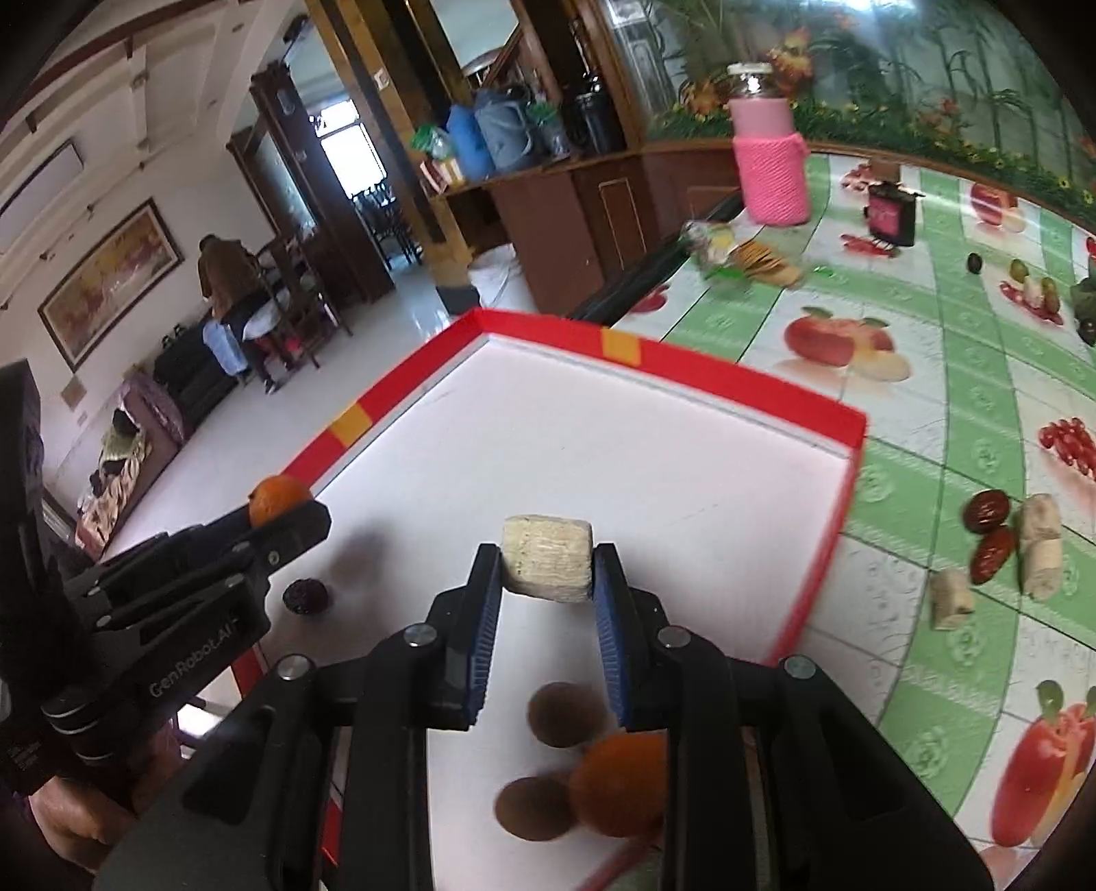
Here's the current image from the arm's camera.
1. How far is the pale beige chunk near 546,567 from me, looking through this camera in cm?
11.5
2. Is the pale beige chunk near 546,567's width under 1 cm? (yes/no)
No
